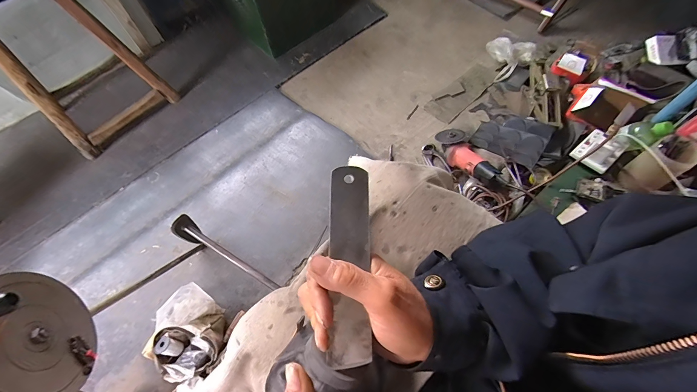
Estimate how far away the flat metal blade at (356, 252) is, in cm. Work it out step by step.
Endpoints: (349, 166), (349, 369)
Real size ≈ 16.5 cm
Apparent size = 369 − 166 = 203 px
Focal length ≈ 300 px
Distance = focal length × real size / apparent size = 300 × 16.5 / 203 = 24.4 cm
